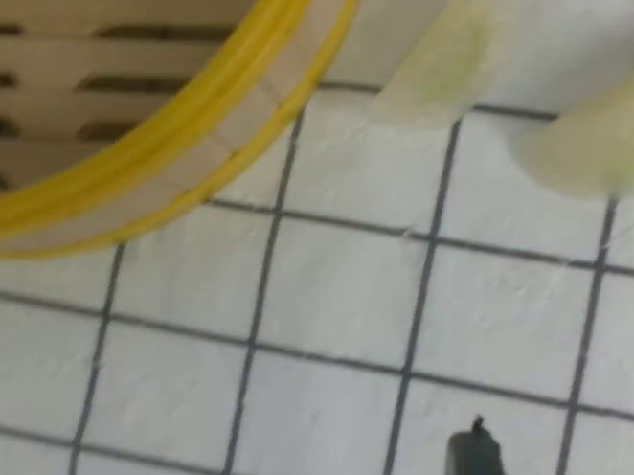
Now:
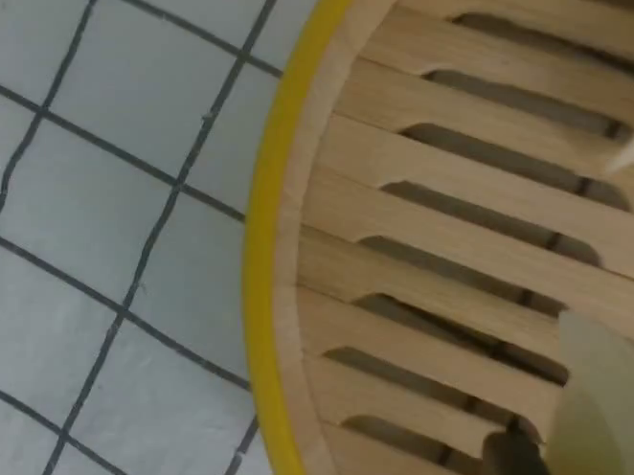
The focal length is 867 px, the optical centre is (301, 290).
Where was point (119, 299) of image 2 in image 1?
out of view
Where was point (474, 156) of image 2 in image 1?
out of view
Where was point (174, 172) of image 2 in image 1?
out of view
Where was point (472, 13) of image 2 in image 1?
out of view
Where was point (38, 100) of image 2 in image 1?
out of view
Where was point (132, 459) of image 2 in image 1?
out of view
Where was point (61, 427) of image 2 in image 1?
out of view
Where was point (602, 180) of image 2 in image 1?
out of view
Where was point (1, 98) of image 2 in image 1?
out of view
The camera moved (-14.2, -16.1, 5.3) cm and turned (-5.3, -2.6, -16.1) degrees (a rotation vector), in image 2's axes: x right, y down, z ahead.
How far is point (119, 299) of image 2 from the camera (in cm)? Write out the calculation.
Same point in image 1: out of view, so can't triangulate
Estimated depth ~ 25.0 cm
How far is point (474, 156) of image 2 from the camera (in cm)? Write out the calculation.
Same point in image 1: out of view, so can't triangulate
Estimated depth ~ 20.1 cm
